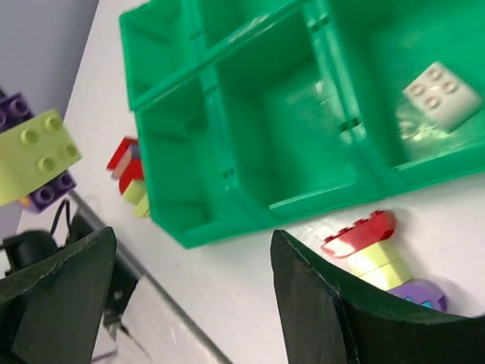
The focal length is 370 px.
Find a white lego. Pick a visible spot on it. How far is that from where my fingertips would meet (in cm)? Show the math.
Where the fingertips would meet: at (191, 236), depth ≈ 14.9 cm
White lego: at (438, 93), depth ≈ 29.1 cm
Forward = object depth - fingertip depth = 29.1 - 14.9 = 14.2 cm
Right of the fingertips ≈ 19.0 cm
Down from the fingertips ≈ -9.5 cm
Total distance = √(forward² + right² + down²) = √(14.2² + 19.0² + (-9.5)²) = 25.6 cm
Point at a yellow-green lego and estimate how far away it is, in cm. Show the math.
Position in the image: (18, 161)
Opposite edges: (9, 129), (37, 187)
Size in the image = √((37 - 9)² + (187 - 129)²) = 64 px
True size ≈ 3.2 cm
Distance from the camera = focal length × true size / size in the image = 370 × 3.2 / 64 = 18.5 cm
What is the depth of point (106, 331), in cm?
61.6
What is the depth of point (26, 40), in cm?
66.2
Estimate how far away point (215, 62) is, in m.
0.371
